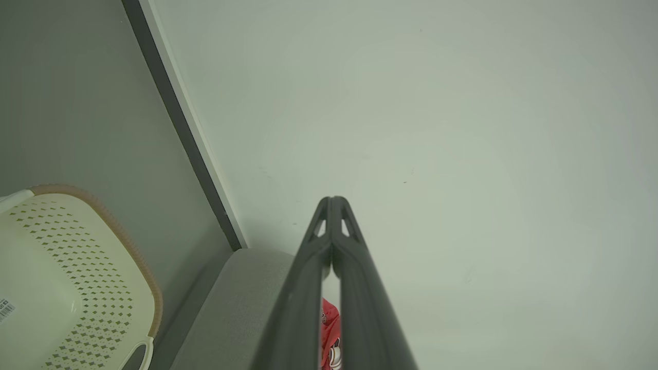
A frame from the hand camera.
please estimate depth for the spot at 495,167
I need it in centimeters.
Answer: Looks like 57.6 centimeters.
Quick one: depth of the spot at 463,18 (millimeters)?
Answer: I'd estimate 464 millimeters.
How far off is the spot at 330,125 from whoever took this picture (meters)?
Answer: The spot at 330,125 sits about 0.599 meters away.
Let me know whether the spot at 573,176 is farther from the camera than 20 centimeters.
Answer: Yes.
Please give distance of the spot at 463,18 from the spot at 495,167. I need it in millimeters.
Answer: It comes to 325 millimeters.
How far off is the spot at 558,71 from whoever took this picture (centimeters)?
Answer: Approximately 46.1 centimeters.
